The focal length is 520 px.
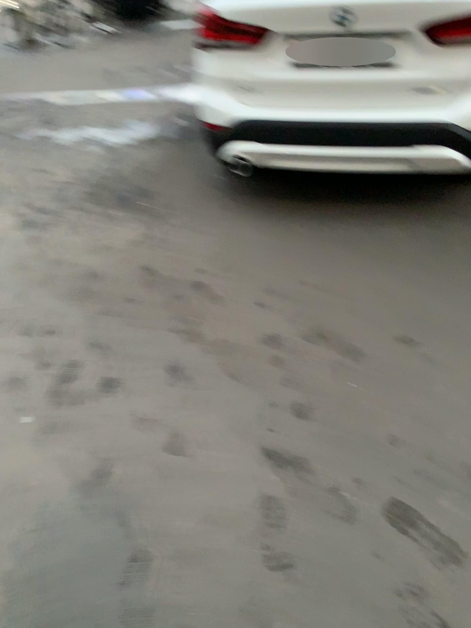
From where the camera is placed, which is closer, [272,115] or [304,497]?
[304,497]

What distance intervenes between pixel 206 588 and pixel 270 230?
1906 mm

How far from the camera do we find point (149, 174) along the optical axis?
11.8ft

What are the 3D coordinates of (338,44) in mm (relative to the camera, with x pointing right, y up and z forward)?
(497, 1256, 2471)

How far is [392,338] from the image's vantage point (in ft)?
6.60

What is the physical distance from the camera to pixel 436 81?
2461 millimetres

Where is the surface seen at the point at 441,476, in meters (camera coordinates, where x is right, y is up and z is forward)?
(0.60, -0.49, 1.50)

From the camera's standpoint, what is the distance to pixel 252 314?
2191 mm

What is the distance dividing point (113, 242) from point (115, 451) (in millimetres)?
1405

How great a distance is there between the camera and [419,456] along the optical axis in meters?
1.55

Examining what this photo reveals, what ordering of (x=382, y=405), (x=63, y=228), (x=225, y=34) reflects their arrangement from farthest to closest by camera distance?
1. (x=63, y=228)
2. (x=225, y=34)
3. (x=382, y=405)

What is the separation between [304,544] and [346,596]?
6.2 inches

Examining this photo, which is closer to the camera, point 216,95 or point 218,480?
point 218,480

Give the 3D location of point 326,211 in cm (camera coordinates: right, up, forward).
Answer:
(53, 55, 298)

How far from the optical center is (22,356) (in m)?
2.03

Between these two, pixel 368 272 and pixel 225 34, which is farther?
pixel 225 34

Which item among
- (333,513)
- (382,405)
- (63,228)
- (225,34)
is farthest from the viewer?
(63,228)

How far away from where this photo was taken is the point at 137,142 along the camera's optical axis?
4.15 metres

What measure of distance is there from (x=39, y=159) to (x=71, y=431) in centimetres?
285

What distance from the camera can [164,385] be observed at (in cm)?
187

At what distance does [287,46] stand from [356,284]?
1.23 metres

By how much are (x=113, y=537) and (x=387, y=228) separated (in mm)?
2064

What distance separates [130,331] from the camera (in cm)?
213
